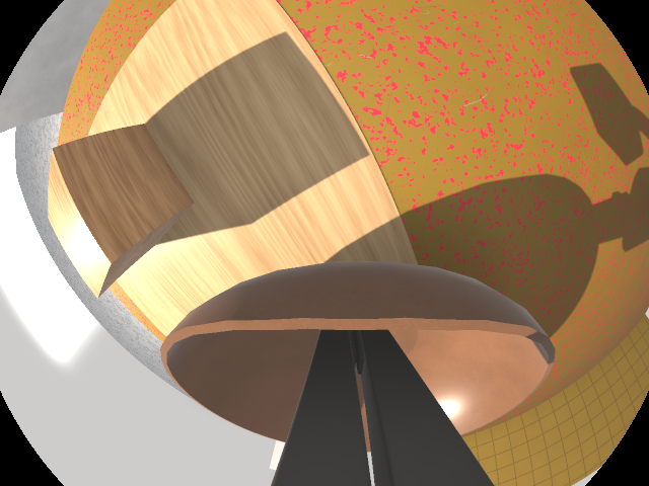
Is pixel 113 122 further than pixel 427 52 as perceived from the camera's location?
Yes

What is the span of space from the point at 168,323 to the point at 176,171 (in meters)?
0.160

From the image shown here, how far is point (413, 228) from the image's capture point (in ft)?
0.307

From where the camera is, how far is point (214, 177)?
0.092 meters

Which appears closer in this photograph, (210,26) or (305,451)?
(305,451)

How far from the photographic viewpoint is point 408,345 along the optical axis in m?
0.130

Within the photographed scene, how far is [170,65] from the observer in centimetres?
6.3

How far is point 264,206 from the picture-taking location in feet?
0.317

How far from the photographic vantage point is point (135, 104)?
73mm

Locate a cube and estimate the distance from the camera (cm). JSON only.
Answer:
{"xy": [112, 201], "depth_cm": 5.7}

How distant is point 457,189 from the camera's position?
0.267ft

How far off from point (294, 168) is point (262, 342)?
11.1 cm

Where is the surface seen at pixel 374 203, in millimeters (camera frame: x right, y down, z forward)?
(21, -17, 90)

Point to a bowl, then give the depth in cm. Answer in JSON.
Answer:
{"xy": [357, 299], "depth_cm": 3.9}

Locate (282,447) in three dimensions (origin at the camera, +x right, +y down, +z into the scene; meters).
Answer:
(-0.365, 1.774, 1.322)

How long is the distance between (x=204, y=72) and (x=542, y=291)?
0.776 feet

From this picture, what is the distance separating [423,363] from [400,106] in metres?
0.161

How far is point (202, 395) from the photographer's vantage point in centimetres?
10.0
